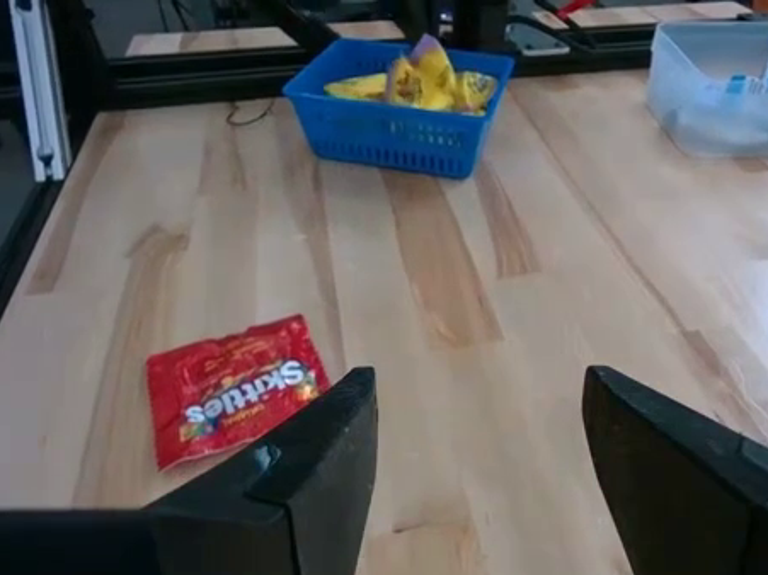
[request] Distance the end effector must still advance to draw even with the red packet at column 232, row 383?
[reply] Approx. 145mm.
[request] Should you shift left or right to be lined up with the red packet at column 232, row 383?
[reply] Left.
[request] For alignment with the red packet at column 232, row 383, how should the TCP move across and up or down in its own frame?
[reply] Left: 115mm / down: 77mm.
